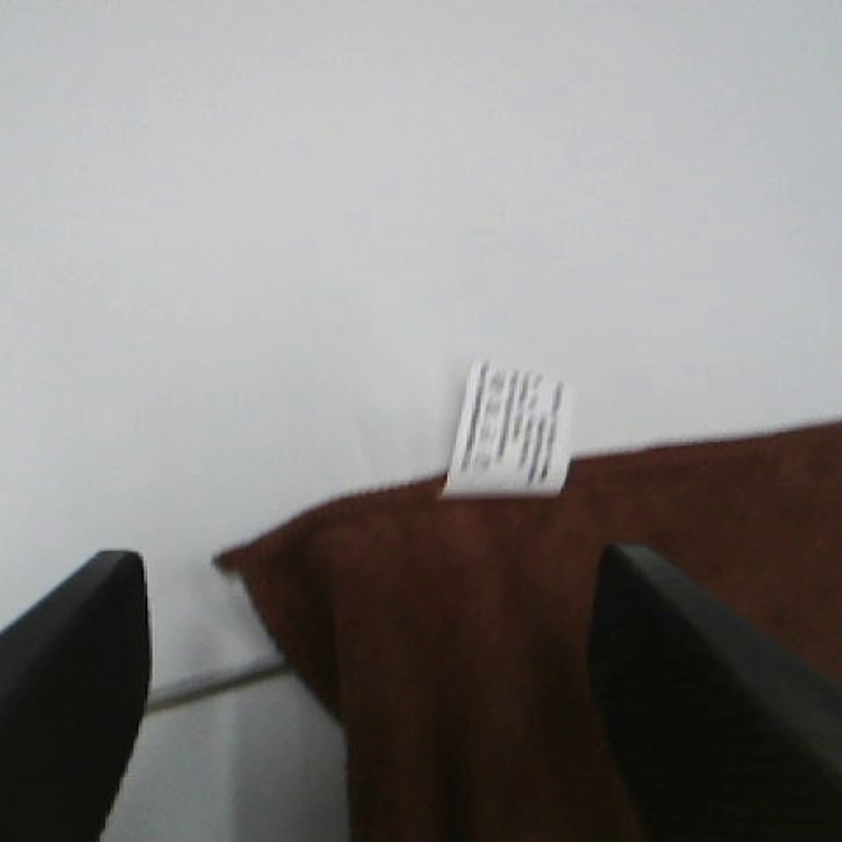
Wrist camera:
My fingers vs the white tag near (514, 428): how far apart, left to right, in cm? Maybe 4 cm to the right.
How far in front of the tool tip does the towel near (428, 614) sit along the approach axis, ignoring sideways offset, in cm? 6 cm ahead.
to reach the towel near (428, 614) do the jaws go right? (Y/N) Y
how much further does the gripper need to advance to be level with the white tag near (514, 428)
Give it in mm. I'd say 83 mm.
